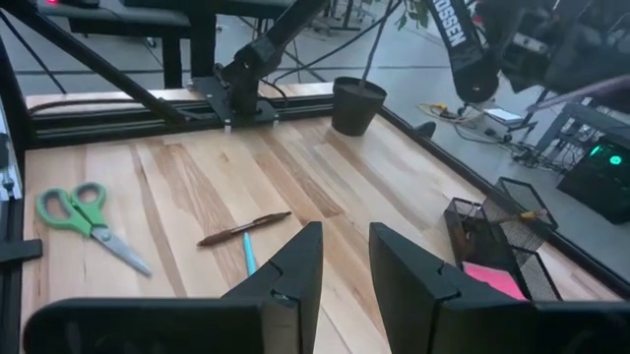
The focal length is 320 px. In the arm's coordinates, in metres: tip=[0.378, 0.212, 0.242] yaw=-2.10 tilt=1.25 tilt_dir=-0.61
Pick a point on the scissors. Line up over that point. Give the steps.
Scissors: at (84, 216)
Where the gripper would land: below the image
Gap right in the image ≈ -0.252 m
Gap up in the image ≈ 0.207 m
Image right, in the arm's axes = (cos(yaw), sin(yaw)) = (cos(-2.10), sin(-2.10)) = (-0.505, -0.863)
Image up, in the arm's axes = (-sin(yaw), cos(yaw)) = (0.863, -0.505)
Move = gap right × image right + gap up × image up = -0.252 × (-0.505, -0.863) + 0.207 × (0.863, -0.505) = (0.306, 0.113) m
Target = tip + move = (0.378, 0.212) + (0.306, 0.113) = (0.684, 0.325) m
Distance to move = √(0.306² + 0.113²) = 0.326 m
Lined up before the move (within 0.02 m)? 0.326 ≥ 0.02, so no
